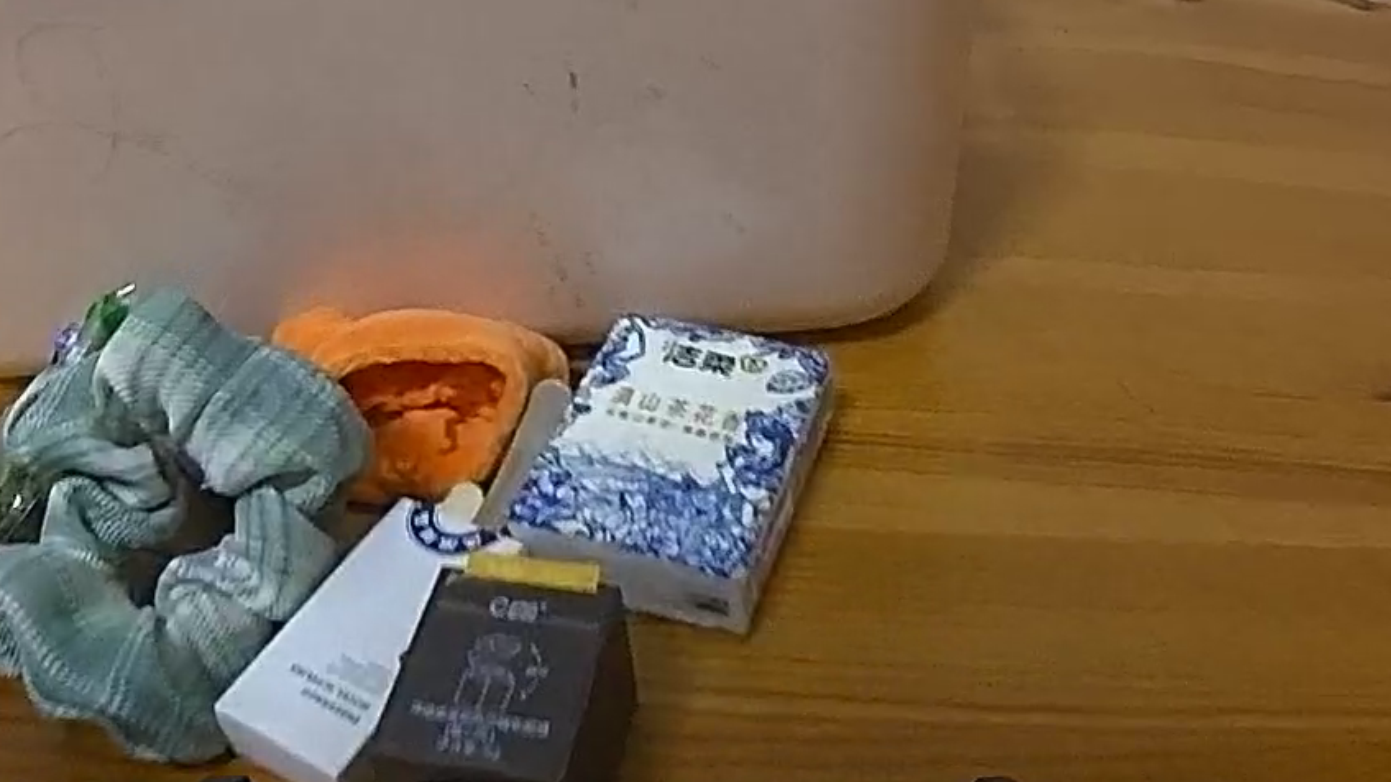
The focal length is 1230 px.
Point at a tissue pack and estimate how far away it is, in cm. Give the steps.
Position in the image: (675, 467)
Opposite edges: (564, 415), (794, 507)
Size in the image = √((794 - 564)² + (507 - 415)²) = 248 px
Physical size ≈ 5.0 cm
Depth = focal length × physical size / size in the image = 1230 × 5.0 / 248 = 24.8 cm
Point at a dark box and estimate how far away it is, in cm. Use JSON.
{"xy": [503, 722], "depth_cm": 18.7}
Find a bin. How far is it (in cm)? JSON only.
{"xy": [390, 79], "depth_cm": 22.7}
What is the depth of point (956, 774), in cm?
20.9
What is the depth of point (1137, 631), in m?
0.23
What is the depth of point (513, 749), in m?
0.18
